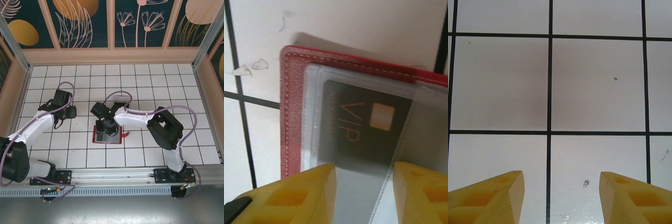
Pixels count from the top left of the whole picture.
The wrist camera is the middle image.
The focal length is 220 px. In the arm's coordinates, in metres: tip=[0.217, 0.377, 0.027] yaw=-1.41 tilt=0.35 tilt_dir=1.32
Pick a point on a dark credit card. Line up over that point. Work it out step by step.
Dark credit card: at (360, 120)
Spot straight below the gripper: (369, 164)
Offset right in the picture ≈ -0.003 m
Offset up in the picture ≈ 0.023 m
Picture right, in the arm's axes = (cos(yaw), sin(yaw)) = (cos(-1.41), sin(-1.41)) = (0.160, -0.987)
Picture up, in the arm's axes = (-sin(yaw), cos(yaw)) = (0.987, 0.160)
Move = offset right · picture right + offset up · picture up = -0.003 · (0.160, -0.987) + 0.023 · (0.987, 0.160) = (0.022, 0.007) m
Target = tip + move = (0.217, 0.377) + (0.022, 0.007) = (0.239, 0.384) m
Distance to move = √(0.022² + 0.007²) = 0.023 m
Already lined up (within 0.02 m)? 0.023 ≥ 0.02, so no
